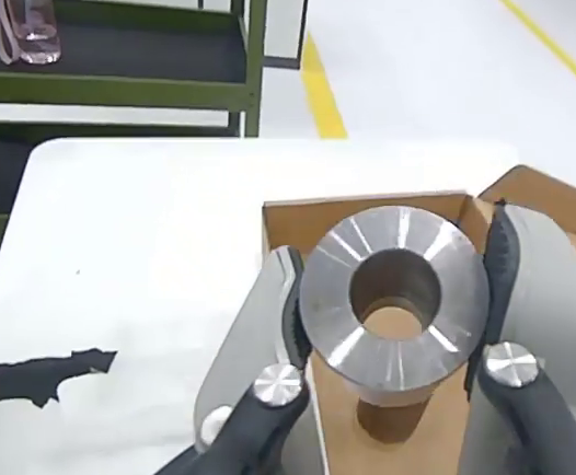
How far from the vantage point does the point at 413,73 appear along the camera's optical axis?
2027 mm

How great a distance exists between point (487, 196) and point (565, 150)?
144.7 centimetres

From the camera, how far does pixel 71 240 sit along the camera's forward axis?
21.38 inches

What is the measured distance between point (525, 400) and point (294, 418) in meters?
0.038

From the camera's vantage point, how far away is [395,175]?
2.070 ft

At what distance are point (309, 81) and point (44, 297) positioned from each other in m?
1.588

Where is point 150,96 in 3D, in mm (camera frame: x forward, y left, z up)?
(1016, 243, 253)

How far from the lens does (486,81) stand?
202.1 centimetres

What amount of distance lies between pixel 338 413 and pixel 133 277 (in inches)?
8.93

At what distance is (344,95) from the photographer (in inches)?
74.02

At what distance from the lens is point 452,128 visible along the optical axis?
5.801 ft

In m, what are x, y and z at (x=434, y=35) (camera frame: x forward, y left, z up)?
(2.286, -0.635, 0.920)

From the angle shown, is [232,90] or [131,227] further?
[232,90]

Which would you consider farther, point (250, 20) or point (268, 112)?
point (268, 112)

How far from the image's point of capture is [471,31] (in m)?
2.359

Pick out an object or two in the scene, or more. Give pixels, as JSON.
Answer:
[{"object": "steel flanged ring", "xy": [433, 349]}]

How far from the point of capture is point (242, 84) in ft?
3.357
